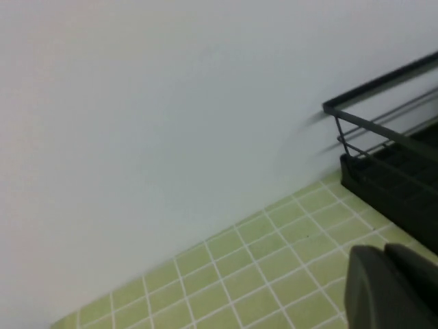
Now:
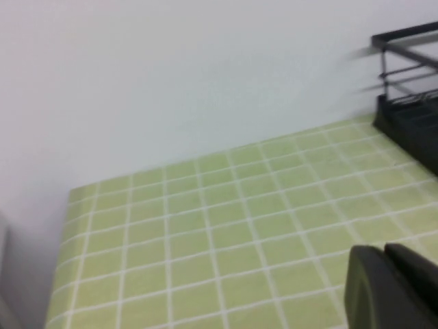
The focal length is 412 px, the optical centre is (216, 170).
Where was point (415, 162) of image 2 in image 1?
[391, 224]
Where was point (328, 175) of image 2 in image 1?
[311, 255]
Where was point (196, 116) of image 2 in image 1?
[165, 224]
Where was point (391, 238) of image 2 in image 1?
hidden
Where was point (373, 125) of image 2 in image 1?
[341, 184]
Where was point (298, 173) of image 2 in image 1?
[281, 257]
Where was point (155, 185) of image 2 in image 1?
[137, 301]
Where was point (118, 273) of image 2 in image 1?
out of view
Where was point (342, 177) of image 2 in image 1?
[326, 255]
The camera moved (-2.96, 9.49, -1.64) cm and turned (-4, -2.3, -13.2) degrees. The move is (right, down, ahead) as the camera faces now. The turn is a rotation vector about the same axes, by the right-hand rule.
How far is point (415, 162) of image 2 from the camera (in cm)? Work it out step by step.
In image 1: (391, 224)
Lens distortion: small
With the camera's turn undone = (391, 224) rotated by (4, 2.3, 13.2) degrees = (395, 236)
Disparity in y = 236 − 162 = 74 px
Pixels from centre = 236 − 170 = 66 px
Depth = (focal length × move down − pixels from centre × move ahead) ÷ disparity = (412 × 9.49 − 66 × (-1.64)) ÷ 74 = (3909.88 − (-108.24)) ÷ 74 = 4018.12 ÷ 74 = 54.3 cm
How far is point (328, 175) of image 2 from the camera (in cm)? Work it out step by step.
In image 1: (311, 255)
Lens distortion: small
With the camera's turn undone = (311, 255) rotated by (4, 2.3, 13.2) degrees = (308, 247)
Disparity in y = 247 − 175 = 72 px
Pixels from centre = 247 − 170 = 77 px
Depth = (focal length × move down − pixels from centre × move ahead) ÷ disparity = (412 × 9.49 − 77 × (-1.64)) ÷ 72 = (3909.88 − (-126.28)) ÷ 72 = 4036.16 ÷ 72 = 56.1 cm
